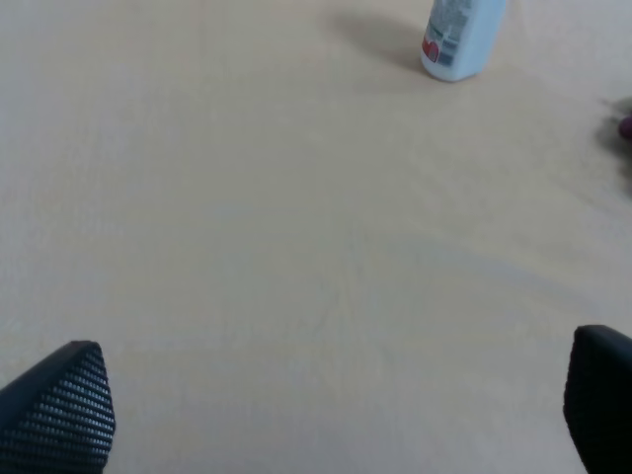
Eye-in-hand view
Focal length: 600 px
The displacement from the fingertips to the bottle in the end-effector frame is 11.6 cm to the right, 2.5 cm up and 41.8 cm forward.
